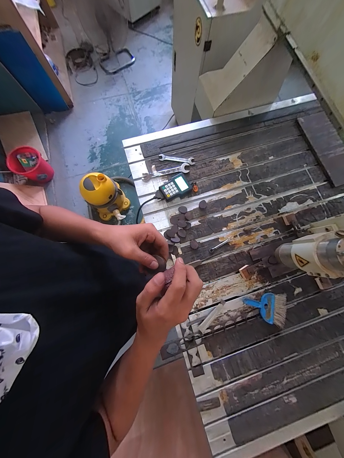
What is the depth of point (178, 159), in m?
0.774
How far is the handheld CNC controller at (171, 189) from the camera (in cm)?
73.2
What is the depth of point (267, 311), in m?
0.624
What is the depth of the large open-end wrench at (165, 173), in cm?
76.3
